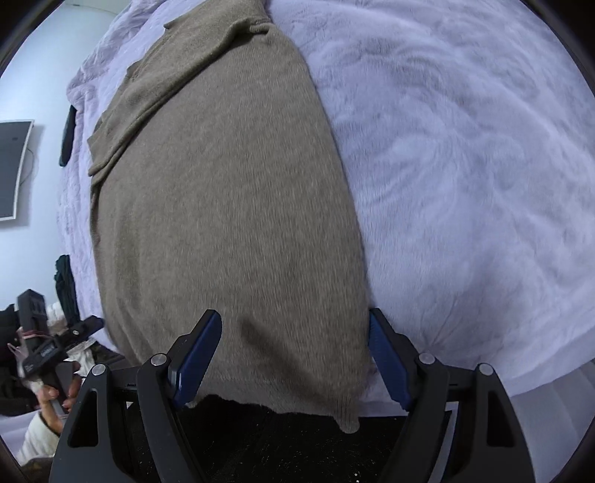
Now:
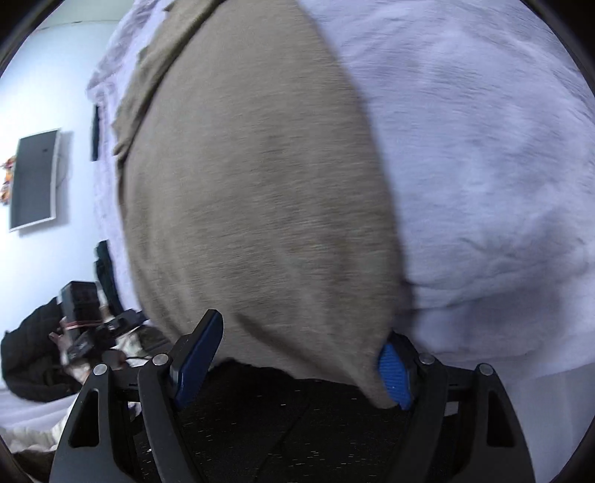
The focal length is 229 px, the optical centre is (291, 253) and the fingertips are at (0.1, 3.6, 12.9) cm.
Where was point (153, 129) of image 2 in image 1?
[137, 161]
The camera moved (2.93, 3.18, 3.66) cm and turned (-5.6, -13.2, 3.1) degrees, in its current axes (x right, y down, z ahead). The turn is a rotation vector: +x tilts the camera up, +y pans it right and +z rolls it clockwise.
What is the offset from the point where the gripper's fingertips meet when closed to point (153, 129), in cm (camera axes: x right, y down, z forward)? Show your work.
Same point in image 1: (137, 161)
Lens distortion: too large to triangulate
Depth by eye ≈ 19.6 cm
Right of the camera ≈ -15.8 cm
Down from the camera ≈ -14.1 cm
Offset = (right, down, depth) − fingertips = (-15.8, -14.1, 19.6) − (0.1, 3.6, 12.9) = (-15.9, -17.7, 6.7) cm
Between the fingers? no
